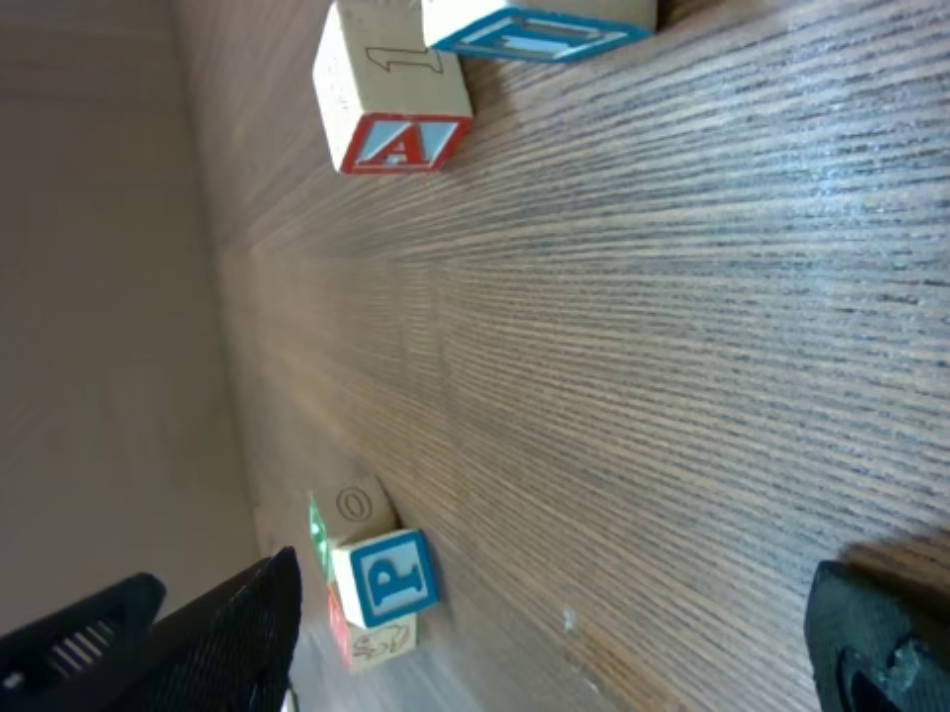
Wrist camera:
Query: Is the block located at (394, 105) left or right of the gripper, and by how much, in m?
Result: left by 0.039
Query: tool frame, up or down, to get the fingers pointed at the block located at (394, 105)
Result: up
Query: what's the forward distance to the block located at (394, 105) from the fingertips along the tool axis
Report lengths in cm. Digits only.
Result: 8.9
